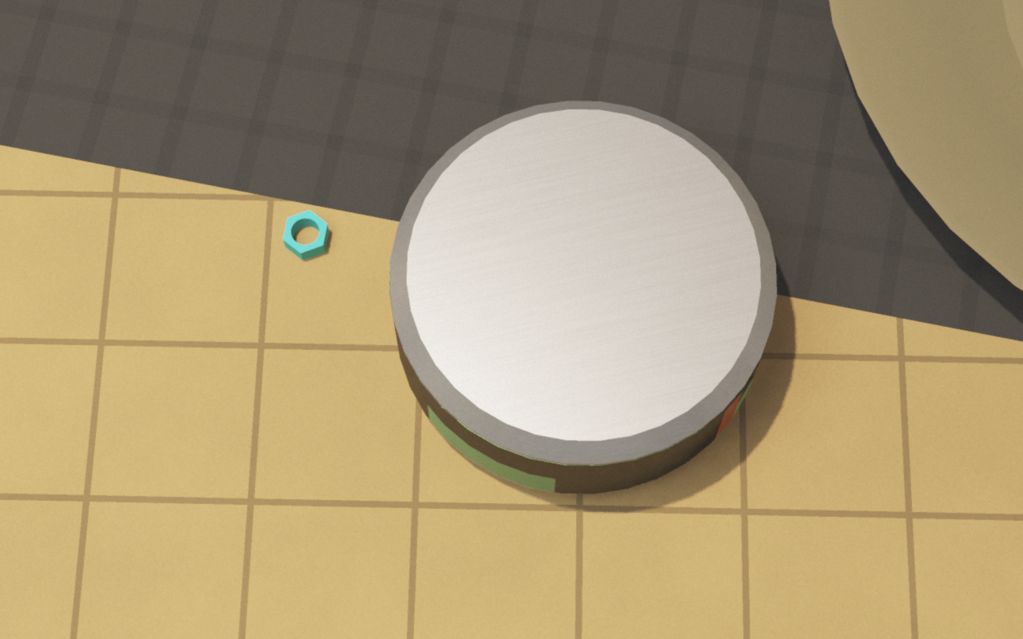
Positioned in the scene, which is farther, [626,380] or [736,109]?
[736,109]

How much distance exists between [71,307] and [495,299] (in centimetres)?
10.6

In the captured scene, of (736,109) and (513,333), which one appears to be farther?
(736,109)

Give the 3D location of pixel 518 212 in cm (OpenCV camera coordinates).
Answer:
(0.1, -2.4, 42.5)

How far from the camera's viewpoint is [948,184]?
0.442m

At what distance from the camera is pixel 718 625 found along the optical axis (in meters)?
0.430

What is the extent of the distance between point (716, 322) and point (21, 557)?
6.46 inches

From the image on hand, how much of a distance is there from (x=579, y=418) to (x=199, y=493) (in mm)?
92

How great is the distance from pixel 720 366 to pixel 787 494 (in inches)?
1.74

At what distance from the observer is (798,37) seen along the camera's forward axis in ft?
1.568

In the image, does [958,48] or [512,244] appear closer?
[512,244]

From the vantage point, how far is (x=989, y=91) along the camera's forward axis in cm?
46.4

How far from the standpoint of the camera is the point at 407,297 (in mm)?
418

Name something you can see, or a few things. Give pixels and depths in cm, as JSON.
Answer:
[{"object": "can", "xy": [581, 295], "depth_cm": 41.8}]

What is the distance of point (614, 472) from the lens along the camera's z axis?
419mm

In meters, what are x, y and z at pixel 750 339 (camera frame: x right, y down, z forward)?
(0.051, 0.004, 0.416)

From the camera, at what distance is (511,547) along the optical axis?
0.436 m

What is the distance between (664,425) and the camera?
0.409 metres
